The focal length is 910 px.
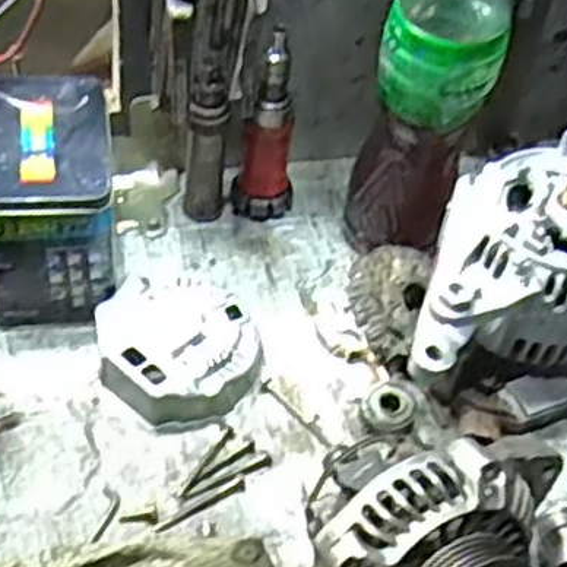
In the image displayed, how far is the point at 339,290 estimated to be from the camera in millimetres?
670

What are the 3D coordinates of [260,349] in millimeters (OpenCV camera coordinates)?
(-16, 47, 643)

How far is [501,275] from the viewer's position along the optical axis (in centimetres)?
56.9

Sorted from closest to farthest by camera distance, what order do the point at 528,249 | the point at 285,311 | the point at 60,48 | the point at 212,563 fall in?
the point at 212,563
the point at 528,249
the point at 285,311
the point at 60,48

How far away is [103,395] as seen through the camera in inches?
24.09

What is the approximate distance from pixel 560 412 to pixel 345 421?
0.144 meters

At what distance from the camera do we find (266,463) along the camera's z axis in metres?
0.585

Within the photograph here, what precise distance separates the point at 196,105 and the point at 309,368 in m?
0.206

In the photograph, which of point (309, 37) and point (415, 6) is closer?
point (415, 6)

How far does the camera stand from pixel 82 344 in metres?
0.639

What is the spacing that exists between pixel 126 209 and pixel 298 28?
0.634 feet

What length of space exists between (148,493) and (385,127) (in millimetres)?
306

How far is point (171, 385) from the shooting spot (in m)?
0.586

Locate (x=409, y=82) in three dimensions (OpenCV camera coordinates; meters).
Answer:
(0.080, -0.128, 0.599)

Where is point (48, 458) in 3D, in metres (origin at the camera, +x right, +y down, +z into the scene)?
(-0.152, 0.113, 0.577)

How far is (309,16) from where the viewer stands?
0.686m

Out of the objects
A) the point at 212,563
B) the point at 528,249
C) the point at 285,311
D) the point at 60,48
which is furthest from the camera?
the point at 60,48

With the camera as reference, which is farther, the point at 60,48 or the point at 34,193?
the point at 60,48

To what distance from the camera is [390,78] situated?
0.610m

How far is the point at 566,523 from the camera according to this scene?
558mm

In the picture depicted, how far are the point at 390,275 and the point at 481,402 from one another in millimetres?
108

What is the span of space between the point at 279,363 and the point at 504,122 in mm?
315

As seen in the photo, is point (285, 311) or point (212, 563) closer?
point (212, 563)
